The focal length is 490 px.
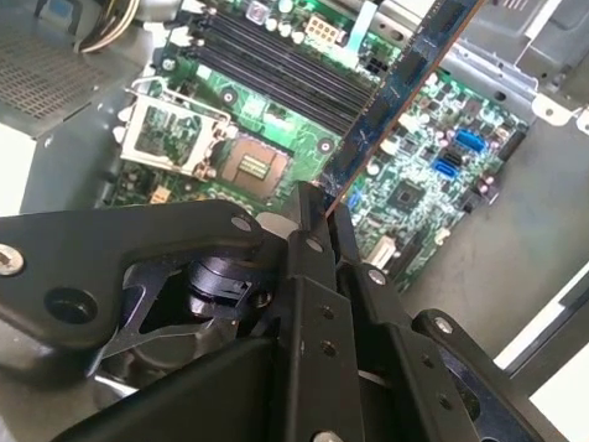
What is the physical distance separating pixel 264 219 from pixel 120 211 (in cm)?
4.5

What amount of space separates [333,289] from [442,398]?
1.40 inches

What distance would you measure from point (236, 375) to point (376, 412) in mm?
25

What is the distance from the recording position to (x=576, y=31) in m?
0.32

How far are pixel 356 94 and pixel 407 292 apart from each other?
172 millimetres

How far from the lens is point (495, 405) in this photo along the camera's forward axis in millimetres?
96

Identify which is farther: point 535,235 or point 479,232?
point 479,232

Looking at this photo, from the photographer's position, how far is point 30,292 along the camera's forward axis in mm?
68

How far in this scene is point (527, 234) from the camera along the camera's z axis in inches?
11.82

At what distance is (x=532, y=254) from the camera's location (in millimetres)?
288

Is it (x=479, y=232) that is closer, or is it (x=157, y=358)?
(x=157, y=358)

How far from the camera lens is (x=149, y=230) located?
9.5 cm

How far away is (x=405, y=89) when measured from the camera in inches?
5.55

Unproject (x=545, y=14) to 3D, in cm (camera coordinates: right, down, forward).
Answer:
(9.6, -8.0, 18.7)

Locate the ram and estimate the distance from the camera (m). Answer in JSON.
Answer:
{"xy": [415, 67], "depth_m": 0.142}

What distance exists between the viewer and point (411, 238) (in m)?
0.38

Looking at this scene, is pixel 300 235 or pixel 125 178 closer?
pixel 300 235

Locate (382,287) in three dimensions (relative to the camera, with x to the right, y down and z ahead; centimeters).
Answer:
(2.2, 1.7, 12.3)
